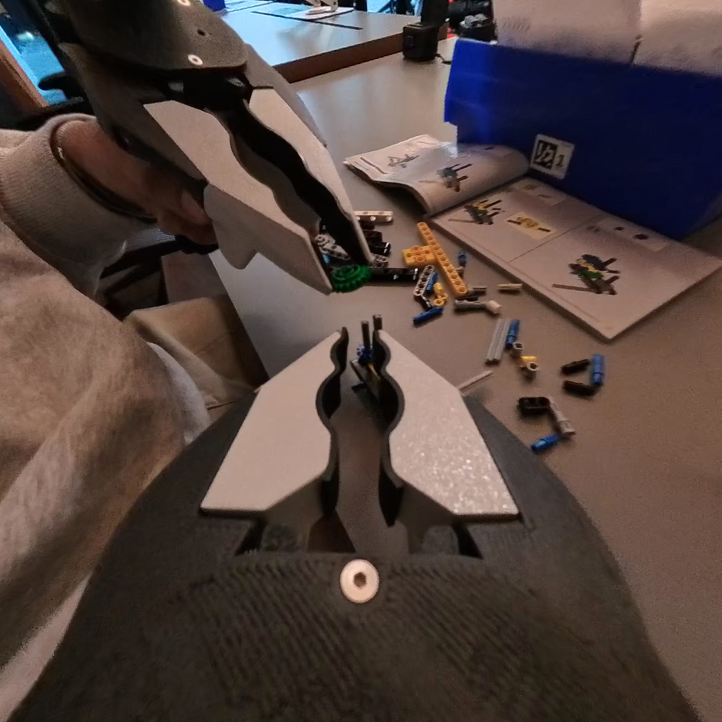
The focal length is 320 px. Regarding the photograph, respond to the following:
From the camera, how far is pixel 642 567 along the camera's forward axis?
5.47 inches

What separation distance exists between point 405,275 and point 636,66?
0.686ft

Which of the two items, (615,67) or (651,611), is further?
(615,67)

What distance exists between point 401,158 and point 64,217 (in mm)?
348

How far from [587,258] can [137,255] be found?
1.475 feet

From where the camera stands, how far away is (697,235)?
10.31 inches

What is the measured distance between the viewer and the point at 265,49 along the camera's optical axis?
79.2 cm

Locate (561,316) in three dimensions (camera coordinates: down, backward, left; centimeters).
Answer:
(-3.3, -22.8, -14.3)

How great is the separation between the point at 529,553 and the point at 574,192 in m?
0.36

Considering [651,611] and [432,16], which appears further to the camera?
[432,16]

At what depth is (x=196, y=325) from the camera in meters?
0.32

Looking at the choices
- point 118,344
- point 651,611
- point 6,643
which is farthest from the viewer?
point 118,344

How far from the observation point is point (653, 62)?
217 mm

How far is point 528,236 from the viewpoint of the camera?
0.28 m

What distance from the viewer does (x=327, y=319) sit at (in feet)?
0.82

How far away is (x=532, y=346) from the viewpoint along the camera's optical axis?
215mm

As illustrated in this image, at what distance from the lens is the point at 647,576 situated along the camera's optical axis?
0.14 meters

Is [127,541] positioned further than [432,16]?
No

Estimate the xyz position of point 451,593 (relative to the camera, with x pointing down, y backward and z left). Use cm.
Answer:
(3.5, -4.9, -1.4)

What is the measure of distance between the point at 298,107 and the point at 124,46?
0.07 meters

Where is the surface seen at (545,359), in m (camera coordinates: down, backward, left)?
(-0.001, -0.207, -0.120)

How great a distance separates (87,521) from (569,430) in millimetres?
227

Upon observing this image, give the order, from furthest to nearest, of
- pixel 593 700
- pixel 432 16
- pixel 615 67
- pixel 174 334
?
1. pixel 432 16
2. pixel 174 334
3. pixel 615 67
4. pixel 593 700
